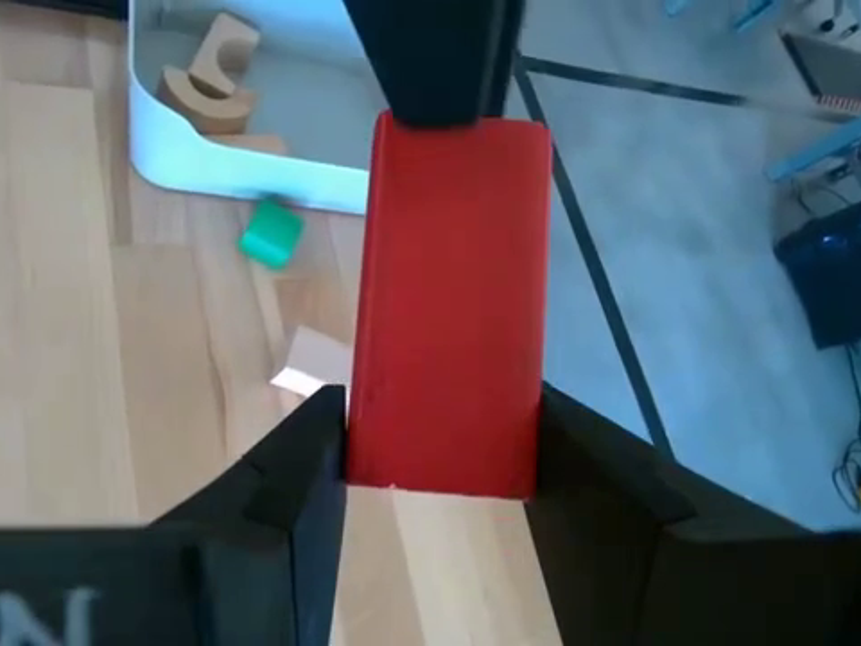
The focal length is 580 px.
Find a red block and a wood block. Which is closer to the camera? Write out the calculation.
Red block: pixel (449, 323), depth: about 9.0 cm
Wood block: pixel (217, 115), depth: about 34.9 cm
Compare the depths: 9.0 < 34.9
Closer: red block
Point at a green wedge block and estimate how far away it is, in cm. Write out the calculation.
Pixel: (269, 239)
Edge pixels: (260, 260), (284, 208)
Span in the image = sqrt((284 - 260)^2 + (260 - 208)^2) = 57 px
Real span: about 3.7 cm
Depth = focal length * real span / span in the image = 580 * 3.7 / 57 = 37.6 cm
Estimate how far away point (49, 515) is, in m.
0.27
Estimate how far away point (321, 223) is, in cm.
40.0
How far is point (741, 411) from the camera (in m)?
1.91
